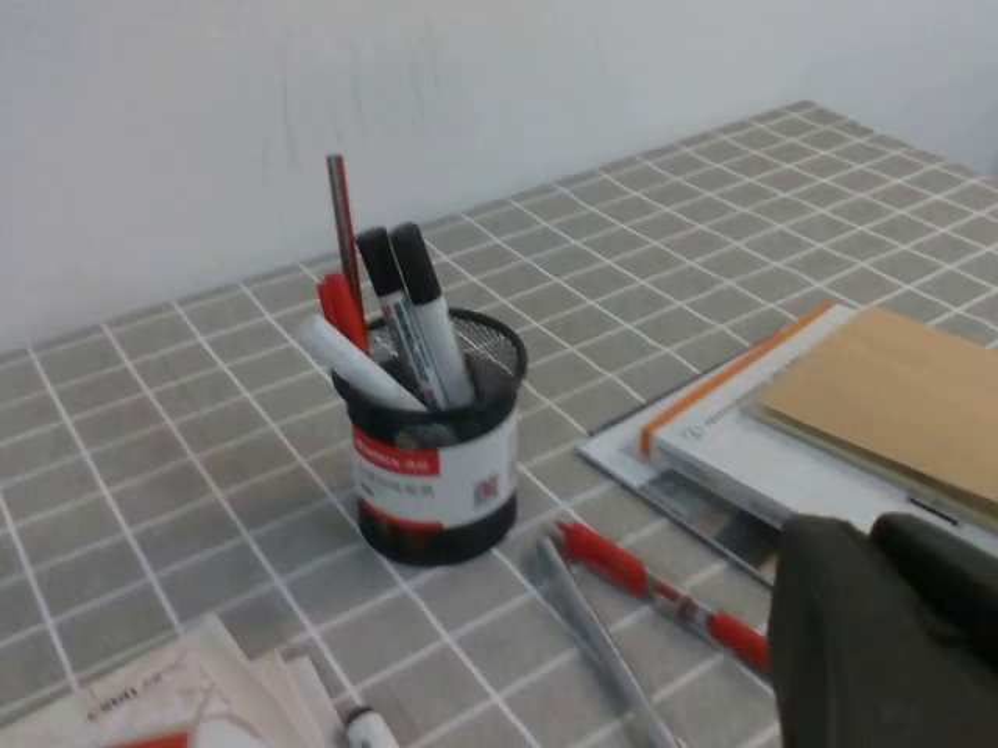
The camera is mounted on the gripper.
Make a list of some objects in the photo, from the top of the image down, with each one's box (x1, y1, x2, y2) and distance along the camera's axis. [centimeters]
- white marker: [391, 223, 476, 408], 43.8 cm
- white marker: [357, 228, 449, 410], 43.8 cm
- red marker: [324, 273, 370, 354], 43.0 cm
- white book: [641, 304, 998, 555], 51.0 cm
- black mesh pen holder: [332, 309, 527, 566], 43.2 cm
- brown notebook: [761, 309, 998, 517], 51.8 cm
- white marker: [296, 315, 426, 411], 40.4 cm
- gray book: [579, 377, 780, 586], 46.8 cm
- red marker: [557, 522, 770, 673], 46.0 cm
- silver pen: [538, 536, 681, 748], 42.0 cm
- white book: [0, 617, 310, 748], 36.4 cm
- white book: [287, 656, 349, 748], 41.1 cm

